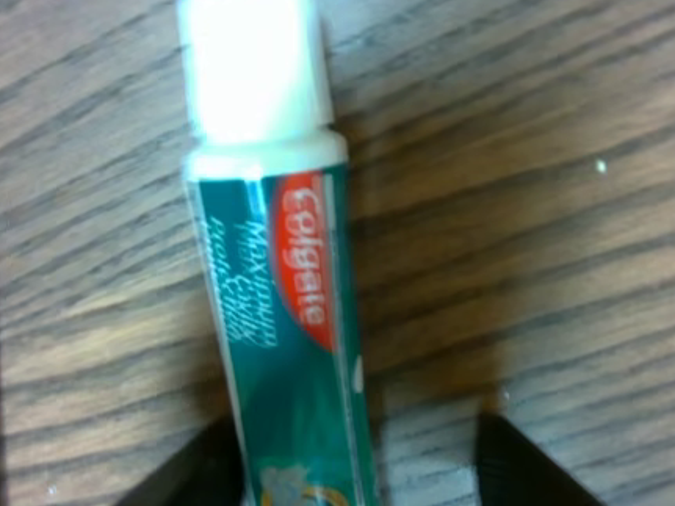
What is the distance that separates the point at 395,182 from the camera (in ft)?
0.273

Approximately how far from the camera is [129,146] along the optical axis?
8.5 centimetres

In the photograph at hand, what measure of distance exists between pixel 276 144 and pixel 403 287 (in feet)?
0.114

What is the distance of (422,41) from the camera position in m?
0.078

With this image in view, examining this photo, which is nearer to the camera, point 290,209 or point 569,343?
point 290,209

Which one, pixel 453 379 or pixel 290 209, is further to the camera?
pixel 453 379

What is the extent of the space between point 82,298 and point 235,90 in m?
0.052

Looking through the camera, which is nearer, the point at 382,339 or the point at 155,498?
the point at 155,498

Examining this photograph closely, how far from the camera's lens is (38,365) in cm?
9.6

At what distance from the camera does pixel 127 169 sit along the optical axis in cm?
8.6

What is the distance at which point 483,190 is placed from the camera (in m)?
0.083

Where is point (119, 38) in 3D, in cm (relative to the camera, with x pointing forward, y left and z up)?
(8.1, 3.4, 3.4)

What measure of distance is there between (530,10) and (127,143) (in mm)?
67

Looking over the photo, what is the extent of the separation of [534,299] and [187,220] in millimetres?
62

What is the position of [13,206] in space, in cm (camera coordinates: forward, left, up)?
(8.9, 5.6, 0.8)

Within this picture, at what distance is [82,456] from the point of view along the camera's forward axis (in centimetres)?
10.1

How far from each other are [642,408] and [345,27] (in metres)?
0.085

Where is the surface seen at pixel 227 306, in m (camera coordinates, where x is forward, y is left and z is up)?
(0.073, 0.016, -0.008)

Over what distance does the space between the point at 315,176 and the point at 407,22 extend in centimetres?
3.0

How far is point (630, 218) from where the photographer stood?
0.083 m

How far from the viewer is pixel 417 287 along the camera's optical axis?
8.8 centimetres
